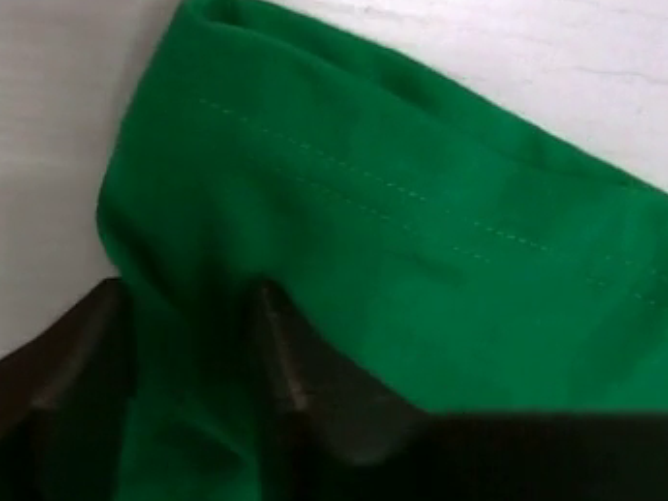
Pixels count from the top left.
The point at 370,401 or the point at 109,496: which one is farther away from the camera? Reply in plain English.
For the point at 370,401 versus the point at 109,496, the deeper object is the point at 109,496.
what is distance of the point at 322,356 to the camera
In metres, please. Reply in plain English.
The z-distance from the camera to the point at 322,356 is 0.103 m.
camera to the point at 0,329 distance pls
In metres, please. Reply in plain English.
The z-distance from the camera to the point at 0,329 is 0.142 m.
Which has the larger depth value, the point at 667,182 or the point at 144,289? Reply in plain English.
Seen from the camera, of the point at 667,182 and the point at 144,289 the further one is the point at 667,182.
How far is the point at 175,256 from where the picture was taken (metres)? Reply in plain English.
In this image, the depth of the point at 175,256 is roughly 0.136 m.
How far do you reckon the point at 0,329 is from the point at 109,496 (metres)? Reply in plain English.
From the point at 0,329 to the point at 109,496 it is 0.047 m.
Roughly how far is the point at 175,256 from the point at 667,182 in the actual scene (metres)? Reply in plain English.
The distance of the point at 175,256 from the point at 667,182 is about 0.097 m.
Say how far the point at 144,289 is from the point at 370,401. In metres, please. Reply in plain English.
The point at 144,289 and the point at 370,401 sit about 0.063 m from each other.
